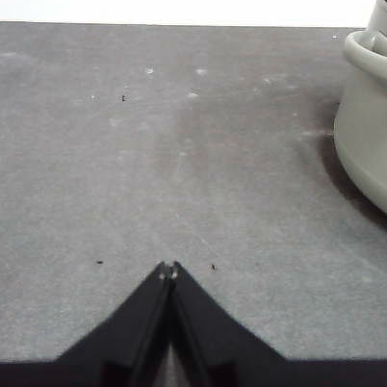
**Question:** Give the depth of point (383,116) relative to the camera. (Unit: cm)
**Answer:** It's 28.4 cm away.

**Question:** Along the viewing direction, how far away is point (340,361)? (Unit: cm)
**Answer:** Depth: 5.9 cm.

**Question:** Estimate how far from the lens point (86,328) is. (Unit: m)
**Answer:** Approximately 0.236 m.

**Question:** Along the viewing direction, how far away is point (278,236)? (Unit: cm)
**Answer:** 30.6 cm.

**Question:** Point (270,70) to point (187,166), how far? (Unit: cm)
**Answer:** My estimate is 25.0 cm.

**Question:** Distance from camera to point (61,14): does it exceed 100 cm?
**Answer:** No.

